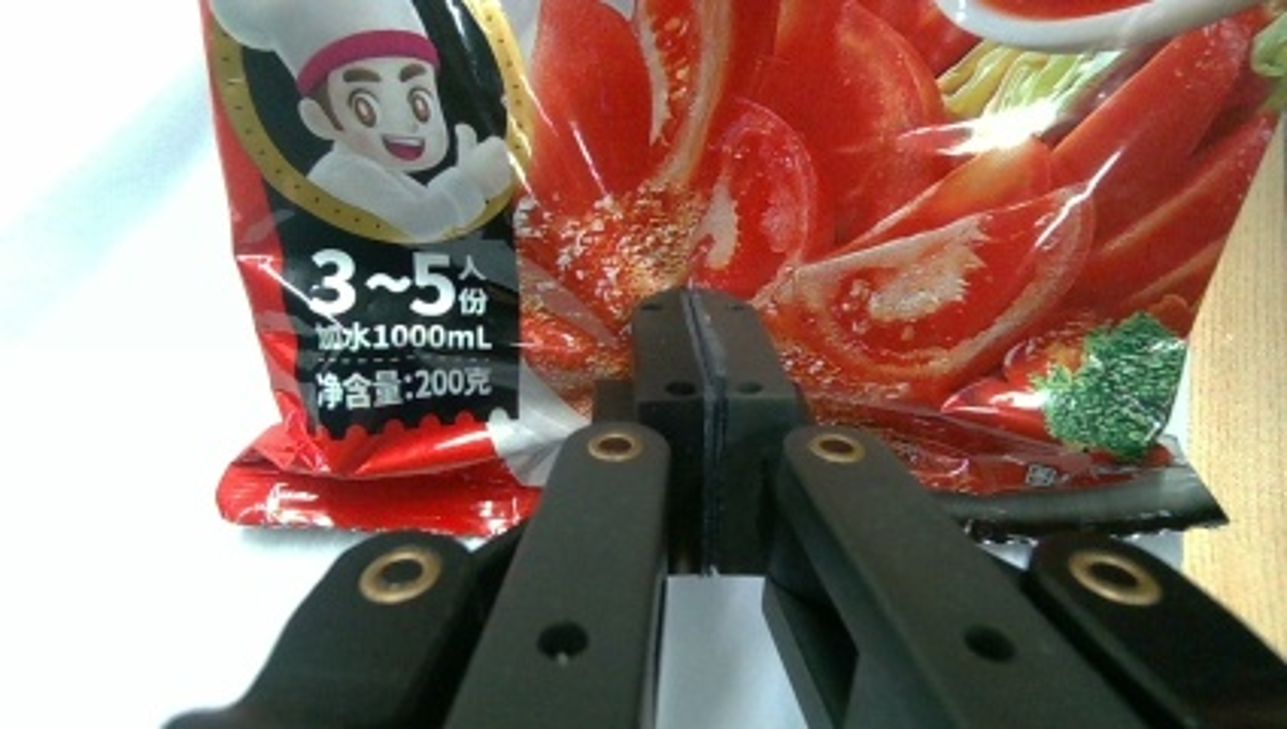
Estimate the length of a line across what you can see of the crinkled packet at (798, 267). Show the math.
True size ≈ 16.2 cm
Opposite edges: (241, 267), (1212, 267)
Size in the image = 1212 - 241 = 971 px
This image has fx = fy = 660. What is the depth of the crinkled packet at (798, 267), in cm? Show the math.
Distance from the camera = focal length · true size / size in the image = 660 · 16.2 / 971 = 11.0 cm
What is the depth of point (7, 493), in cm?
11.6
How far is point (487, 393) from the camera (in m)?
0.106
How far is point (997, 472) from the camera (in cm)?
10.6
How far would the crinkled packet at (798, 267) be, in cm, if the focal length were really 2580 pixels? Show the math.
Distance from the camera = focal length · true size / size in the image = 2580 · 16.2 / 971 = 43.0 cm
